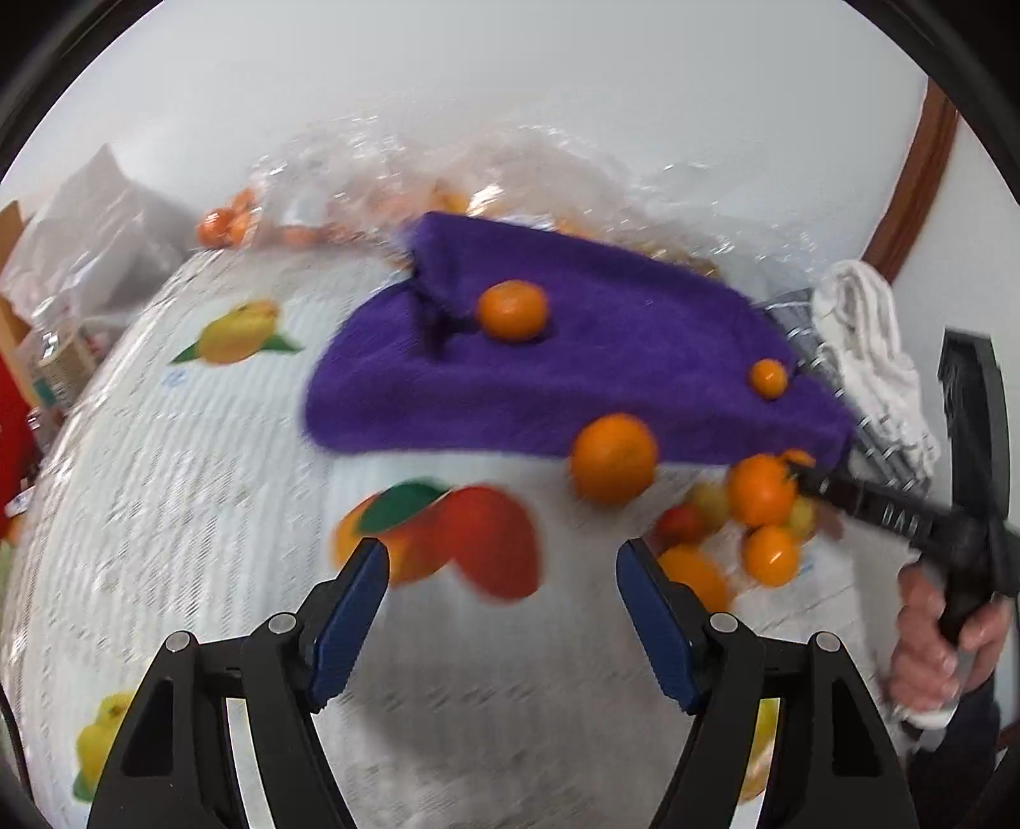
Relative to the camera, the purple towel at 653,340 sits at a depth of 28.2cm.
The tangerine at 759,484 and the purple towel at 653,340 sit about 15.0cm from each other.
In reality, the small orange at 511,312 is 4.3cm wide.
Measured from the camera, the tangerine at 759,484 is 17.1cm away.
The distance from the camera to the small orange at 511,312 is 21.4cm.
